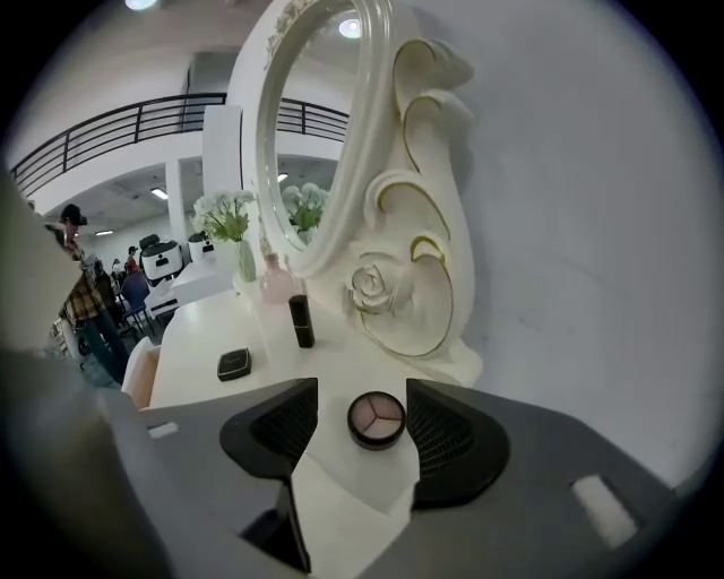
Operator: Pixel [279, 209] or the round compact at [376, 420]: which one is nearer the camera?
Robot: The round compact at [376, 420]
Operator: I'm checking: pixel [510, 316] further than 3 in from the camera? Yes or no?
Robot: Yes
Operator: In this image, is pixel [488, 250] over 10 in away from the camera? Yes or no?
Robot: No
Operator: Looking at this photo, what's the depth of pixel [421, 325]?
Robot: 6.6 in
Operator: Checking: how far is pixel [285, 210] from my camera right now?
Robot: 18.5 in
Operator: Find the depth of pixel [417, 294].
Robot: 6.4 in
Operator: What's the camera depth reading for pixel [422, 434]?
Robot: 2.9 in
